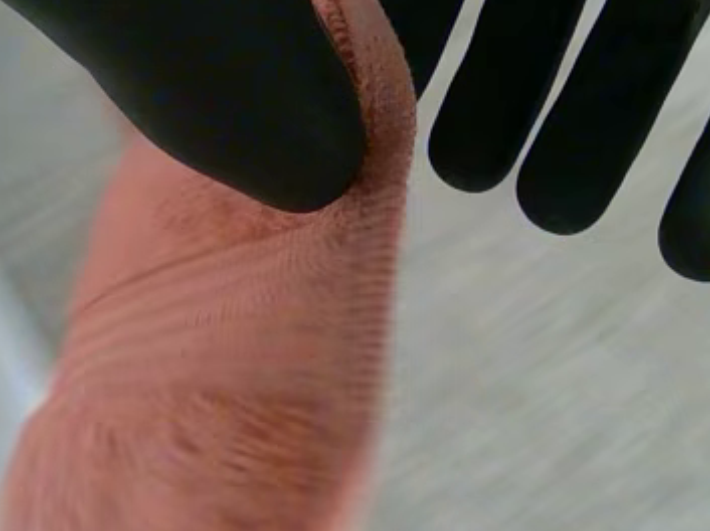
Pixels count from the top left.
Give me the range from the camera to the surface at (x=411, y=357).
Approx. 602 millimeters.
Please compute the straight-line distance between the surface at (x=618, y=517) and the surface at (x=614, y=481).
Approx. 26 millimeters.
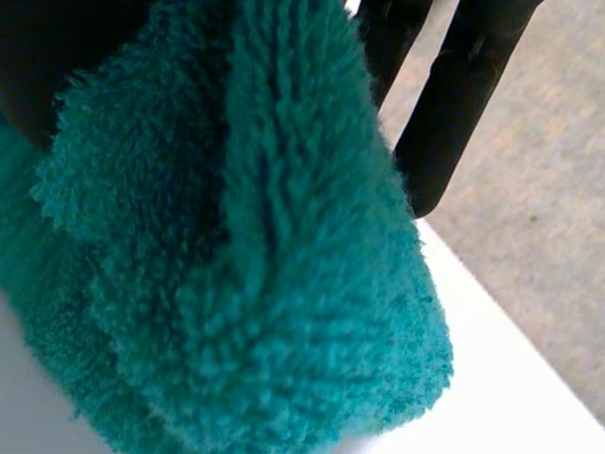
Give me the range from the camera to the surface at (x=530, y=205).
Approx. 662 millimeters.
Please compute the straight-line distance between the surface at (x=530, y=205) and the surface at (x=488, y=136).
Approx. 112 millimeters.
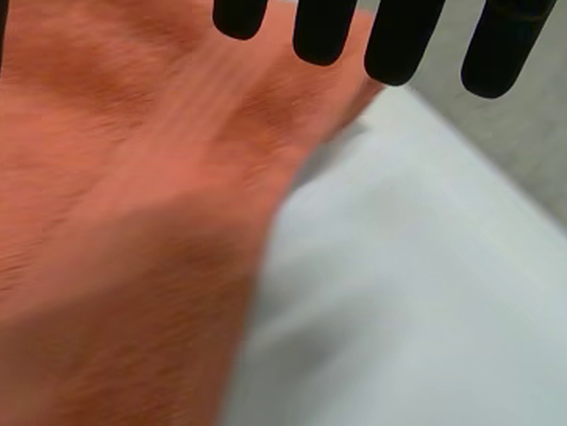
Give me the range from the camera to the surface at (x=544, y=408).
Approx. 302 millimeters.
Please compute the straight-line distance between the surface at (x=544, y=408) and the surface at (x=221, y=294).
Approx. 180 millimeters.
